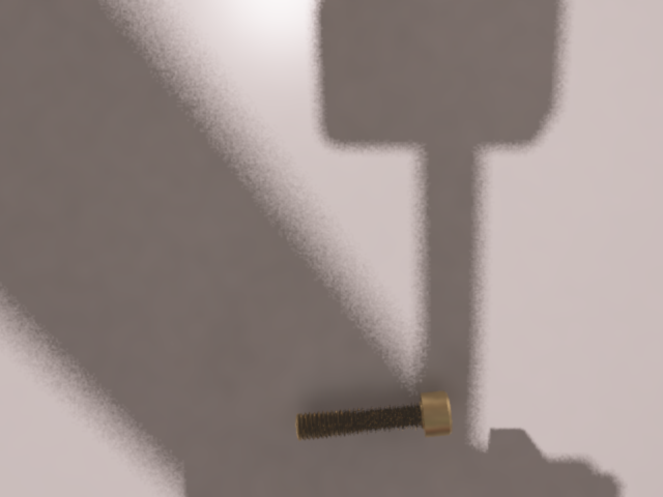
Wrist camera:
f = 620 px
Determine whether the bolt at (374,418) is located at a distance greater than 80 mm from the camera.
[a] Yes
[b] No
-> [a] Yes
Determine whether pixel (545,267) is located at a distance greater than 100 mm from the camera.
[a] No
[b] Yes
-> [b] Yes
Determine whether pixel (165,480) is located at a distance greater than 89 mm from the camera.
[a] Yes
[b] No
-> [a] Yes
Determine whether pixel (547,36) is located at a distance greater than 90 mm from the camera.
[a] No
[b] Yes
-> [b] Yes
